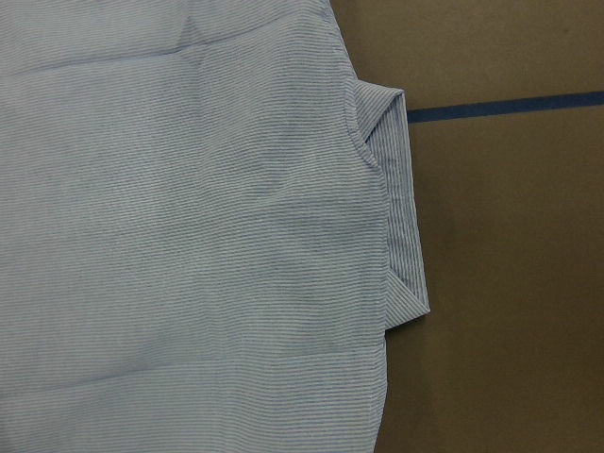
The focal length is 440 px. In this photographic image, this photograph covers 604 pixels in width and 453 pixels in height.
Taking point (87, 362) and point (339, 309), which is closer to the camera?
point (339, 309)

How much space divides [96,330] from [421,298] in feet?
0.845

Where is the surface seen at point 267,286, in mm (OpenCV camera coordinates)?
(-26, 45, 320)

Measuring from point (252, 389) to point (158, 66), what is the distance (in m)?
0.274

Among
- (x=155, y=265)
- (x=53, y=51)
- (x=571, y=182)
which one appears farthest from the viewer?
(x=53, y=51)

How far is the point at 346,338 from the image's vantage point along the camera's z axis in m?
0.309

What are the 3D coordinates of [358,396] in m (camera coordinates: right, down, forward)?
(0.038, 0.118, 0.301)

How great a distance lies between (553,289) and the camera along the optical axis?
0.303m

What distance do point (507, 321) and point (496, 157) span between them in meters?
0.117

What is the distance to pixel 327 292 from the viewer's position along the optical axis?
31.3 cm

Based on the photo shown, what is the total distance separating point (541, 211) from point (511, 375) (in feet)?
0.382

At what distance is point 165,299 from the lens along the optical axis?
1.114ft

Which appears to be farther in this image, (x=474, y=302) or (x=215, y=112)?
(x=215, y=112)

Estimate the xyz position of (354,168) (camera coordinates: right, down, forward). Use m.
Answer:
(0.037, -0.041, 0.317)

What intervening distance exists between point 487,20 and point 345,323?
0.247 meters

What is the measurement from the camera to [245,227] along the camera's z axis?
1.054 feet

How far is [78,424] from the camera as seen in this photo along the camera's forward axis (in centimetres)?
35.4

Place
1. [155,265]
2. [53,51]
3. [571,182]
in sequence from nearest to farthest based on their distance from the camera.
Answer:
[571,182] → [155,265] → [53,51]

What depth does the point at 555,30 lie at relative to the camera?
315 millimetres

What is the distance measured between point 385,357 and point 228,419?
12.8 centimetres

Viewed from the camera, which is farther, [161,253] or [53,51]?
[53,51]

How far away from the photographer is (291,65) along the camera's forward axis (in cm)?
33.7

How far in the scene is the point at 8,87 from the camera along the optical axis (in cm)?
39.7
